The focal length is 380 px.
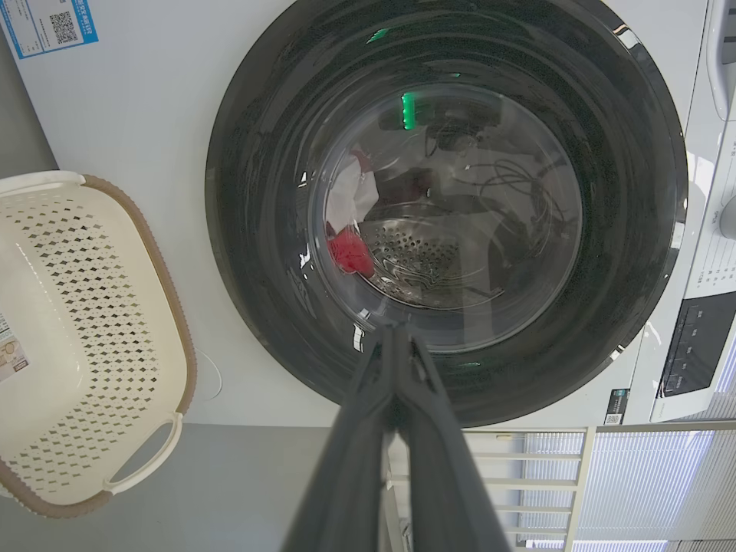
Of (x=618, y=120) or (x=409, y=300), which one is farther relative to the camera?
(x=409, y=300)

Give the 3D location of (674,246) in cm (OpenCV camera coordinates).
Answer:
(28.0, -2.7, 31.1)

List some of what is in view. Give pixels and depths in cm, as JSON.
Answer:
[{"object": "cream basket", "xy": [39, 336], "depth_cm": 43.3}, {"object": "white washing machine", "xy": [146, 116], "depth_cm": 39.0}]

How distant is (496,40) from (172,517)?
786 mm

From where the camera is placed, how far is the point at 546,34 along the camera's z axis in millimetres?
270

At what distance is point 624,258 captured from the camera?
33.3 centimetres

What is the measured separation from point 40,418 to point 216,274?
0.238m

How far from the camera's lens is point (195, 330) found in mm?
507

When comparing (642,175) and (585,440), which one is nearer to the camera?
(642,175)

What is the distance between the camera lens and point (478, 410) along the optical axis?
430 millimetres

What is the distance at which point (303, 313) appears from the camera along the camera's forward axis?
16.56 inches

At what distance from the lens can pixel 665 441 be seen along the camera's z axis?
1.501m

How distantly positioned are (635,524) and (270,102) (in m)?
2.523

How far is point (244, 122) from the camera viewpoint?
0.340m

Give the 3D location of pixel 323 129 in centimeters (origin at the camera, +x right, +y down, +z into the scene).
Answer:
(-4.1, -13.7, 35.3)

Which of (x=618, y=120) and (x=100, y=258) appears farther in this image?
(x=100, y=258)

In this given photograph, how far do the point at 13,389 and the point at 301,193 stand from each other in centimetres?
36.0

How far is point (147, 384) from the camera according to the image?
1.542 ft
